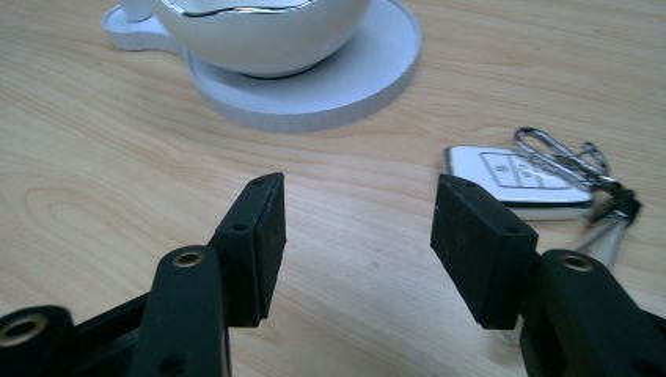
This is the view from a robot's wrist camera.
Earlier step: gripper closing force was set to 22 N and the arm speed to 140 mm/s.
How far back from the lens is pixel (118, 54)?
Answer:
27.4 centimetres
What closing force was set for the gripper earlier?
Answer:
The gripper closing force was set to 22 N.
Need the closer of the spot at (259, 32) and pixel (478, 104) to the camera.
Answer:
The spot at (259, 32)
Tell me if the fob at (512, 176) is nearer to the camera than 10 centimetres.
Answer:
No
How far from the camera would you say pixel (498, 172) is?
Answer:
16.6 centimetres
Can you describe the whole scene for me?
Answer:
A black two-jaw gripper reaches over a light wood-grain surface. At the top is a glossy white rounded object with a silver trim line, sitting on a round pale base. On the right is a white and silver key fob with a metal clip and a strap attached.
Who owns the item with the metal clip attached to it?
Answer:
The photo can't tell me who owns it.
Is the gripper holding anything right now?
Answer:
No, the gripper's jaws are open with nothing held between them.
